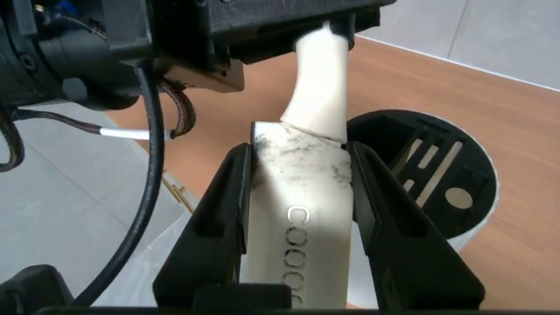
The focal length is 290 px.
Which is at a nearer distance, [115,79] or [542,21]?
[115,79]

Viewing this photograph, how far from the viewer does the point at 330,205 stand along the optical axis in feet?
0.403

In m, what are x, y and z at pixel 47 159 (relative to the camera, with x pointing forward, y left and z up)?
(0.853, 0.692, -0.008)

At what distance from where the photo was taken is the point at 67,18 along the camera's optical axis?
13.5cm

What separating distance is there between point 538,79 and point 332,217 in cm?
67.0

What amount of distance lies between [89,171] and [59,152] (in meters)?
0.113

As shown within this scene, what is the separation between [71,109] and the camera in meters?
0.838

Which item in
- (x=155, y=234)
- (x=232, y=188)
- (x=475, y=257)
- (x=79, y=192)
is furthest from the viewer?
(x=155, y=234)

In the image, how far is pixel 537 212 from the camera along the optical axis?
0.401 meters

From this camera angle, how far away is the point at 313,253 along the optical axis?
120 mm

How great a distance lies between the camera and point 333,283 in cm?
12.1

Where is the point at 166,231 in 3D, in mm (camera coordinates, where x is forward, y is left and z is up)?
(1339, 523, -349)

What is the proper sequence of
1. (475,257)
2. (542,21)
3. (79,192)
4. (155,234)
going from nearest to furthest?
(475,257), (542,21), (79,192), (155,234)

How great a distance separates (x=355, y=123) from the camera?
0.947ft

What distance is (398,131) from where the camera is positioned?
0.937 ft

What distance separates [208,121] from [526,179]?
0.594 meters

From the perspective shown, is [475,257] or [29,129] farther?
[29,129]

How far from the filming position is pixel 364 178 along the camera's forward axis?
10.9 centimetres

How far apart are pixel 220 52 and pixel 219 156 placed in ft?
1.431

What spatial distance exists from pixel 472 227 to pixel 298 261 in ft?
0.554

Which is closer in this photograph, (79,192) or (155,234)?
(79,192)

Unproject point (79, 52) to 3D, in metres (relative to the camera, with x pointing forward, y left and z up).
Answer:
(0.144, 0.101, 0.053)

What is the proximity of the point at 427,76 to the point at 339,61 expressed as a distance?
1.952 ft
